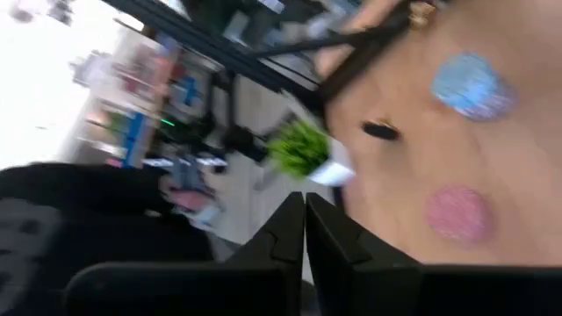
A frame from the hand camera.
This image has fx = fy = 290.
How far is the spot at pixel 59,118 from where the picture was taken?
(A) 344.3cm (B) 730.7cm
A
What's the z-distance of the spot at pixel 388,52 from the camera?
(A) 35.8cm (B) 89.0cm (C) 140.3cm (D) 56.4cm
D
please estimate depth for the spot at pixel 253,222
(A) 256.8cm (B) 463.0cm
A
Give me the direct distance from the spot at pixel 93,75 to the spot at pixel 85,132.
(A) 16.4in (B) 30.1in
B
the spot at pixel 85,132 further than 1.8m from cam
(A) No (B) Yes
B
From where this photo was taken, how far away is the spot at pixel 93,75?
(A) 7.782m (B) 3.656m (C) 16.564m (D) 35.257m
B
